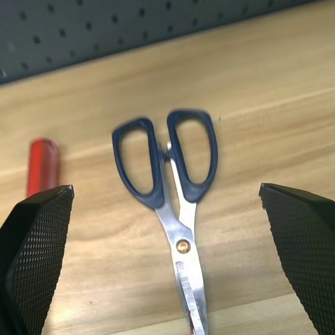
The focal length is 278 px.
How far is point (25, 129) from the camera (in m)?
0.254
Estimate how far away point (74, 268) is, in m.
0.199
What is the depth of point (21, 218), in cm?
7.3
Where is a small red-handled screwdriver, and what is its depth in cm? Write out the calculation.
Location: (42, 164)
Endpoints: (28, 167), (60, 168)
Size in the image = √((60 - 28)² + (168 - 167)²) = 32 px
True size ≈ 2.6 cm
Distance = focal length × true size / size in the image = 278 × 2.6 / 32 = 22.6 cm
